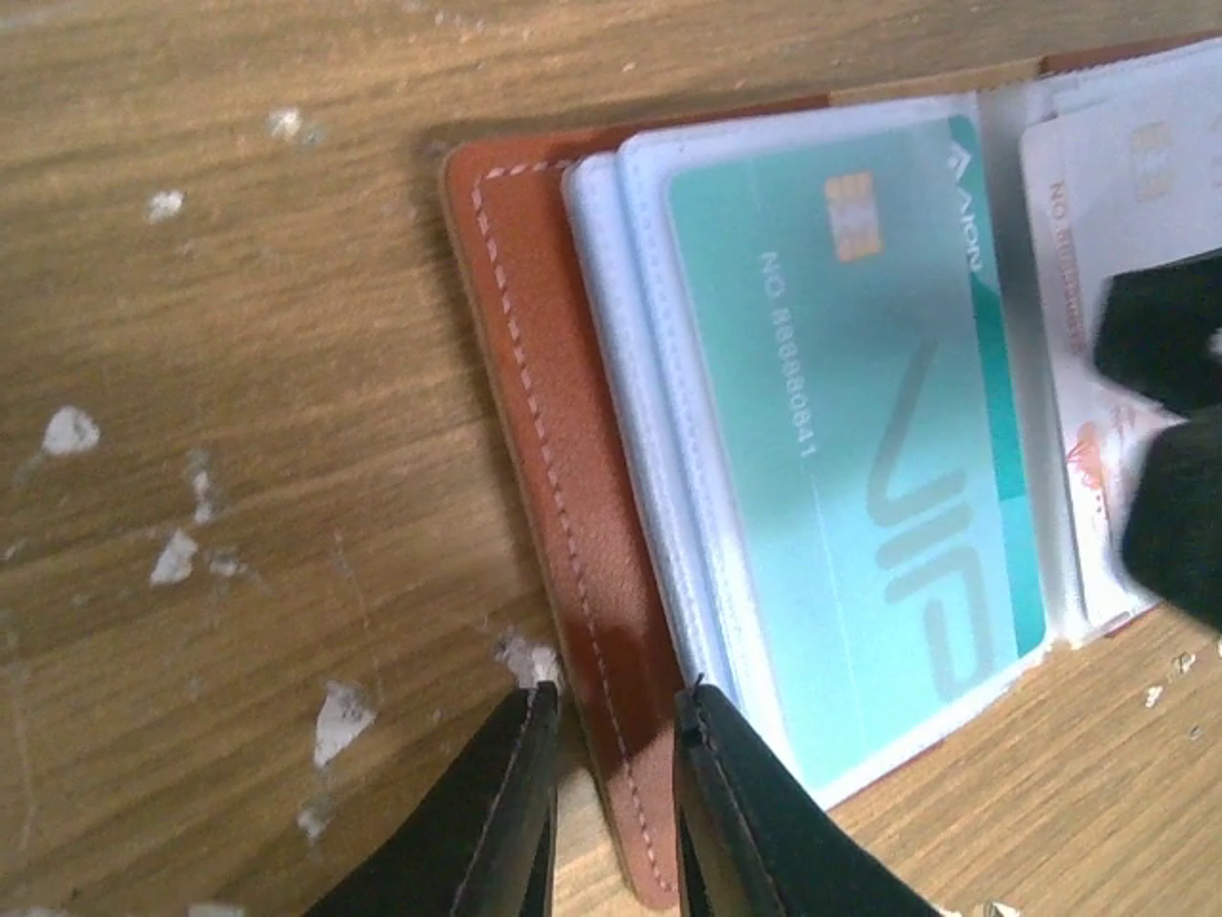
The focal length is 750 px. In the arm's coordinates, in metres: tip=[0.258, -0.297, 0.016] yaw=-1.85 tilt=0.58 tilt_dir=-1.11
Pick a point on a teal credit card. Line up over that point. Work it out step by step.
Teal credit card: pixel (837, 258)
Where the gripper would land: (603, 726)
Error right in the image ≈ 0.030 m
Error up in the image ≈ 0.061 m
Image right, in the arm's axes = (cos(yaw), sin(yaw)) = (cos(-1.85), sin(-1.85)) = (-0.276, -0.961)
Image up, in the arm's axes = (-sin(yaw), cos(yaw)) = (0.961, -0.276)
Move = error right × image right + error up × image up = 0.030 × (-0.276, -0.961) + 0.061 × (0.961, -0.276) = (0.050, -0.046) m
Target = tip + move = (0.258, -0.297) + (0.050, -0.046) = (0.308, -0.343) m
Distance to move = √(0.050² + (-0.046)²) = 0.068 m
Lined up already (within 0.02 m)? 0.068 ≥ 0.02, so no
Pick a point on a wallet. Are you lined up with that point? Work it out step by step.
Wallet: pixel (608, 562)
Where the gripper would land: (603, 726)
Error right in the image ≈ 0.000 m
Error up in the image ≈ 0.023 m
Image right, in the arm's axes = (cos(yaw), sin(yaw)) = (cos(-1.85), sin(-1.85)) = (-0.276, -0.961)
Image up, in the arm's axes = (-sin(yaw), cos(yaw)) = (0.961, -0.276)
Move = error right × image right + error up × image up = 0.000 × (-0.276, -0.961) + 0.023 × (0.961, -0.276) = (0.022, -0.006) m
Target = tip + move = (0.258, -0.297) + (0.022, -0.006) = (0.280, -0.303) m
Distance to move = √(0.022² + (-0.006)²) = 0.023 m
Lined up (within 0.02 m)? 0.023 ≥ 0.02, so no
